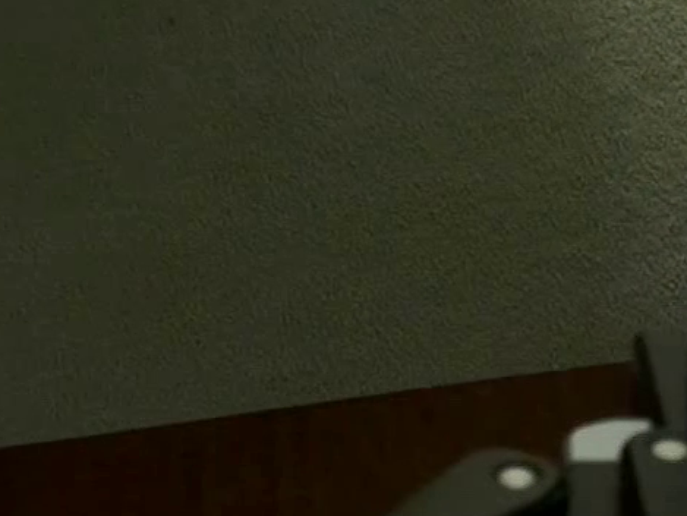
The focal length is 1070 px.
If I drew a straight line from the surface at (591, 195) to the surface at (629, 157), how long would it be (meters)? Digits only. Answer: 0.06
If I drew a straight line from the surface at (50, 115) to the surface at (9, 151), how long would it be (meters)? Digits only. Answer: 0.06
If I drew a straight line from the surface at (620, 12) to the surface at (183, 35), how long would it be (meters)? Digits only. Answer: 0.51
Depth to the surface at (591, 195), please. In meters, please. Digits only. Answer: 1.16
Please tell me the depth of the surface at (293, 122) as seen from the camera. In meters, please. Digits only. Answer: 1.25
